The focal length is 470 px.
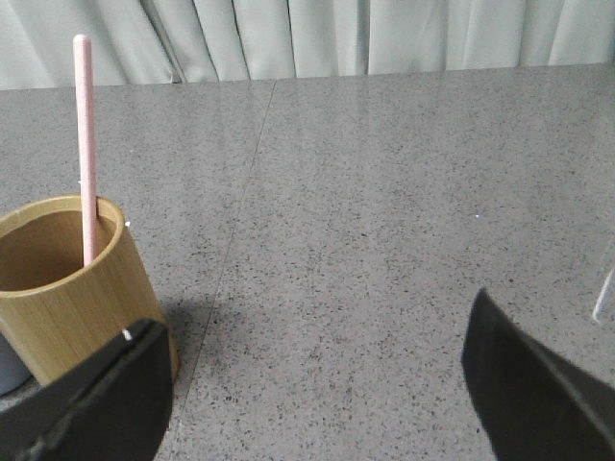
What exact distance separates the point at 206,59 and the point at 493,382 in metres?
0.693

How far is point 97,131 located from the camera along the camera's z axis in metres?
0.628

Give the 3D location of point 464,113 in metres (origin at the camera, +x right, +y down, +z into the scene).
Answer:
(0.198, -0.131, 0.590)

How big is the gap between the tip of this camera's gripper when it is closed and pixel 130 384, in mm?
44

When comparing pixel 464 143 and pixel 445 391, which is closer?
pixel 445 391

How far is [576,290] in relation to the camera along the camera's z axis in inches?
14.33

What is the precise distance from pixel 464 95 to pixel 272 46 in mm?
279

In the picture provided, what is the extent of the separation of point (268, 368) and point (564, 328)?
0.694 ft

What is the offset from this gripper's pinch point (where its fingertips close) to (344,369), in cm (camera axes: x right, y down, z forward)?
(2.4, 7.1, 21.0)

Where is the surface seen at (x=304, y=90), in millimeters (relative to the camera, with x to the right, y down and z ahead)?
(-1, -184, 679)

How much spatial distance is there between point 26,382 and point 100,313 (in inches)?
5.63

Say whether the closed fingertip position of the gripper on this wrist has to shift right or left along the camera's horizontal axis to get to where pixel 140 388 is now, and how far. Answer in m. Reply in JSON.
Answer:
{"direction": "left", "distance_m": 0.037}

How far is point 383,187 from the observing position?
0.485m

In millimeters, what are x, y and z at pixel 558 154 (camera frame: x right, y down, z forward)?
(270, -69, 508)

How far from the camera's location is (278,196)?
0.489 meters

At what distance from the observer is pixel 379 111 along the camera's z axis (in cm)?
61.1

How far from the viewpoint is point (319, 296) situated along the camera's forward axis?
1.243ft

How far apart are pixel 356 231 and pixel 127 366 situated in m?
0.354

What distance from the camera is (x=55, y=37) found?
704 millimetres

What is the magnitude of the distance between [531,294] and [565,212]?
0.373ft

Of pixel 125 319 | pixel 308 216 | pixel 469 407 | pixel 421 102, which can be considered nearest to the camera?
pixel 125 319

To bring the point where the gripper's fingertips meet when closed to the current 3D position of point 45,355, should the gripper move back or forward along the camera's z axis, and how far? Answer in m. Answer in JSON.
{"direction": "forward", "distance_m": 0.128}

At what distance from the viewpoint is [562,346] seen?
32.8 centimetres

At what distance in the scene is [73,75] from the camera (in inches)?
29.18

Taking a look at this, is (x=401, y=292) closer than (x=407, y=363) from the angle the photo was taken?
No

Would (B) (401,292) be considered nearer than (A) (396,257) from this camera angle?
Yes

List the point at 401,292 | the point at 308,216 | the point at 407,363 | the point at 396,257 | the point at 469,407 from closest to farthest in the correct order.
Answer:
the point at 469,407 → the point at 407,363 → the point at 401,292 → the point at 396,257 → the point at 308,216
